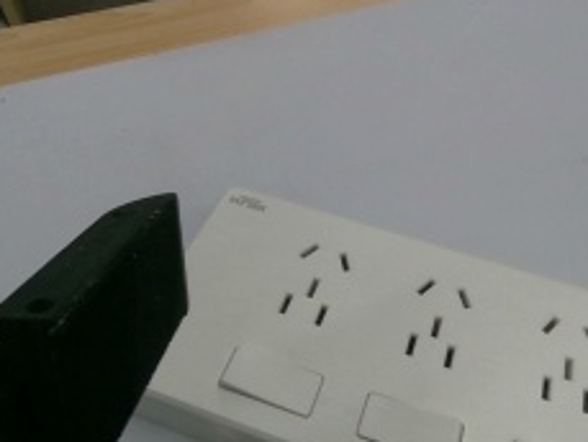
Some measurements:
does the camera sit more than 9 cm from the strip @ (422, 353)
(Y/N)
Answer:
Y
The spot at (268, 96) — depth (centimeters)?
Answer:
roughly 30 cm
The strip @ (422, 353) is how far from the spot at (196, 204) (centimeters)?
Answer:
roughly 12 cm
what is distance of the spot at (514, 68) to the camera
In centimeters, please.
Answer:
roughly 32 cm
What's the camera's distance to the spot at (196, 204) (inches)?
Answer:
roughly 10 in
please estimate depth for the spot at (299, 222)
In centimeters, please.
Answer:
roughly 21 cm
